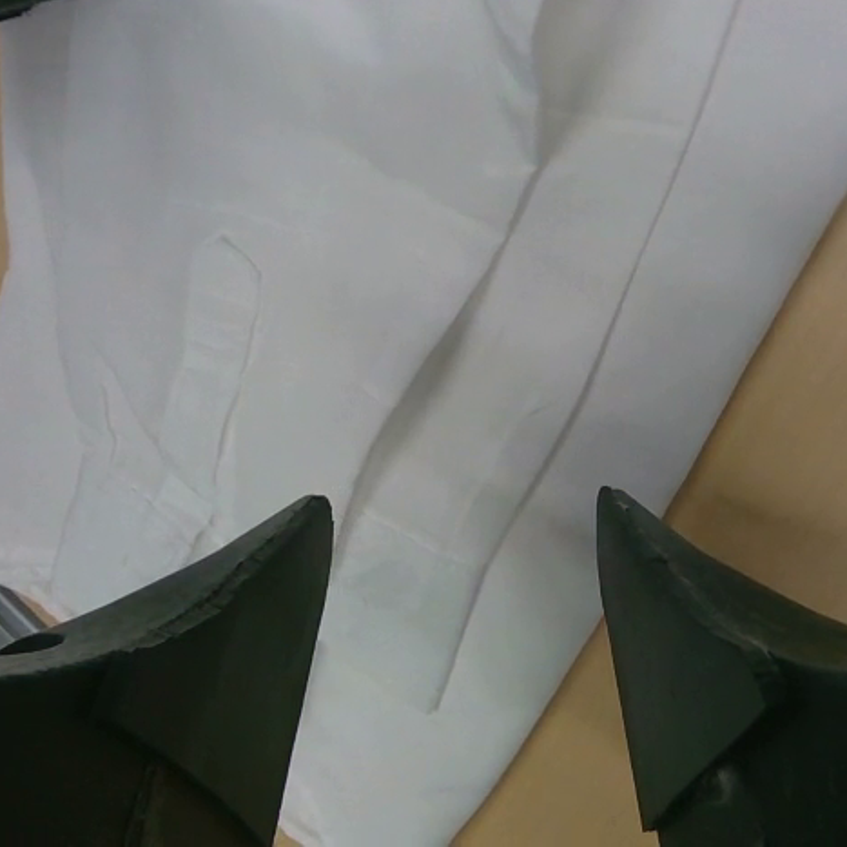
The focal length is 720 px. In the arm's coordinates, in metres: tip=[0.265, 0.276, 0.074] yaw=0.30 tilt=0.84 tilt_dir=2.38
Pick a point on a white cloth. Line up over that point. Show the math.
White cloth: at (438, 256)
Where the gripper would land: (534, 472)
Gap right in the image ≈ -0.024 m
Gap up in the image ≈ 0.054 m
Image right, in the arm's axes = (cos(yaw), sin(yaw)) = (cos(0.30), sin(0.30)) = (0.955, 0.296)
Image up, in the arm's axes = (-sin(yaw), cos(yaw)) = (-0.296, 0.955)
Move = gap right * image right + gap up * image up = -0.024 * (0.955, 0.296) + 0.054 * (-0.296, 0.955) = (-0.039, 0.044) m
Target = tip + move = (0.265, 0.276) + (-0.039, 0.044) = (0.226, 0.320) m
Distance to move = sqrt((-0.039)^2 + 0.044^2) = 0.059 m
Already lined up (within 0.02 m)? 0.059 >= 0.02, so no
